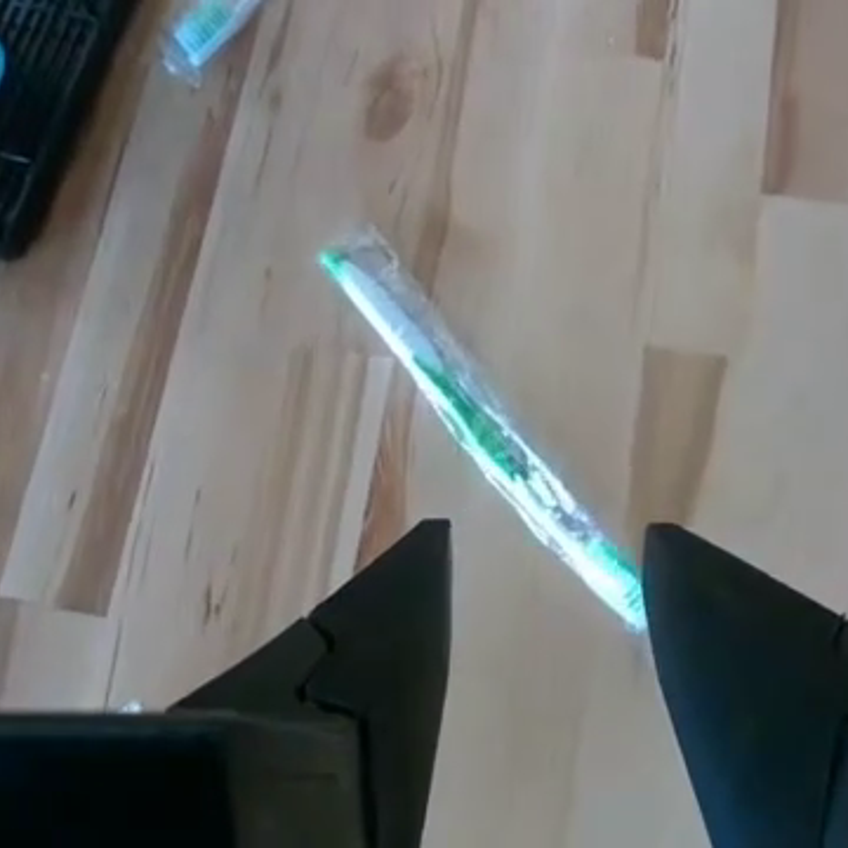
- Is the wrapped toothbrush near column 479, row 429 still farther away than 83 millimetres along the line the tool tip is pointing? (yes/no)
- yes
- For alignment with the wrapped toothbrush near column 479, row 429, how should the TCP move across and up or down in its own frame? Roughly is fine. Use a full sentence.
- To center the wrapped toothbrush near column 479, row 429 on the tool axis, the gripper moves 8 millimetres to the left and 39 millimetres down.
